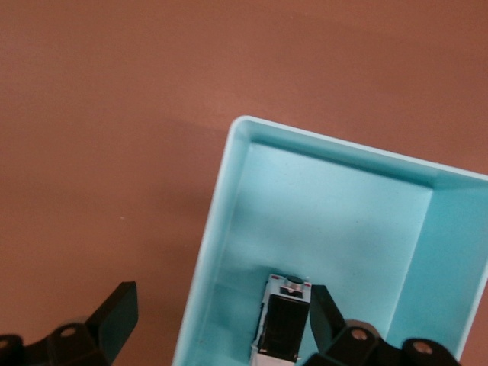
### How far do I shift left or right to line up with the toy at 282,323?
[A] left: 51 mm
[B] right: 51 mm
[B]

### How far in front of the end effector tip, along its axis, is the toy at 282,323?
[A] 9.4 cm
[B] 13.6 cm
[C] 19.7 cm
[B]

